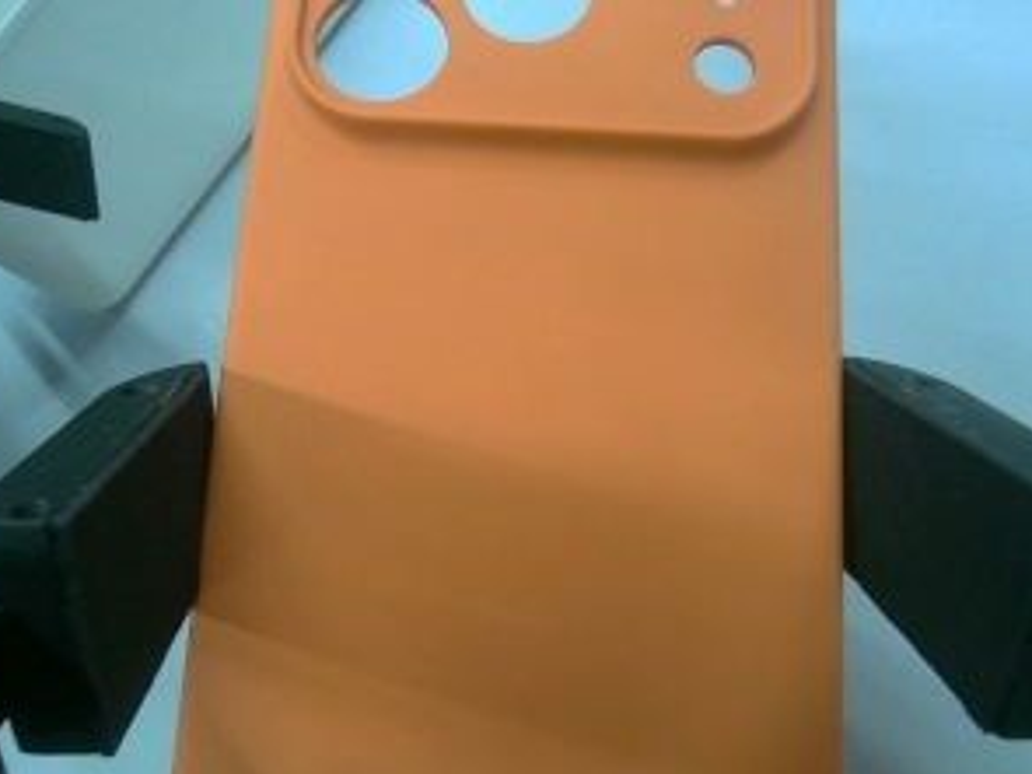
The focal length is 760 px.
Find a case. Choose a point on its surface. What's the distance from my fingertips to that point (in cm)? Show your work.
Where the fingertips would meet: pixel (524, 464), depth ≈ 11.2 cm
Case: pixel (529, 264), depth ≈ 8.5 cm
Forward = object depth - fingertip depth = 8.5 - 11.2 = -2.7 cm
Right of the fingertips ≈ -0.1 cm
Down from the fingertips ≈ -2.4 cm
Total distance = √(forward² + right² + down²) = √((-2.7)² + (-0.1)² + (-2.4)²) = 3.6 cm
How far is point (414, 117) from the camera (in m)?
0.09
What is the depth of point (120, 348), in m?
0.31
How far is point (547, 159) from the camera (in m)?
0.09
